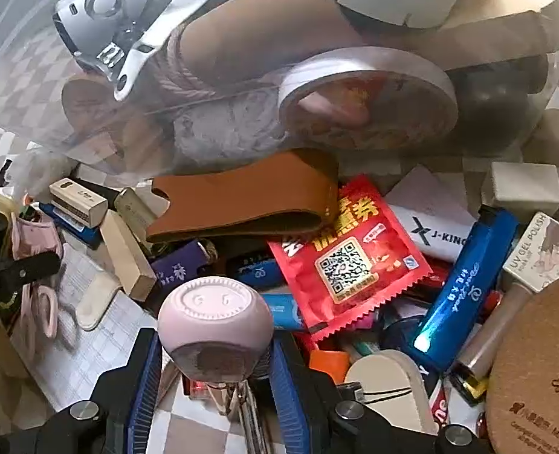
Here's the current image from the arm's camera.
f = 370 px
Measured from the camera, the checkered tablecloth at (200,446) is 7.1 in away.
Of the red sachet at (345,262) and the round pink gadget at (216,322), the lower depth value goes to the round pink gadget.
The distance between the lens and the surface at (116,219) is 9.9 in.
Measured from the camera, the surface at (151,356) is 3.8 in away.
